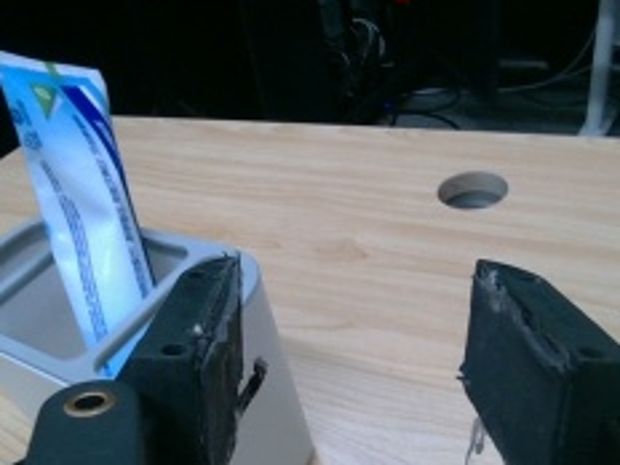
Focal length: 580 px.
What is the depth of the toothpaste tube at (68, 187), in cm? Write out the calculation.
True size ≈ 3.7 cm
Edge pixels: (39, 197), (121, 171)
Size in pixels = √((121 - 39)² + (197 - 171)²) = 86 px
Distance from the camera = focal length × true size / size in pixels = 580 × 3.7 / 86 = 25.0 cm
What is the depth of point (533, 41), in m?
1.99
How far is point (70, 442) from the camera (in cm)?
6.4
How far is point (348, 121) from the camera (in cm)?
178.9
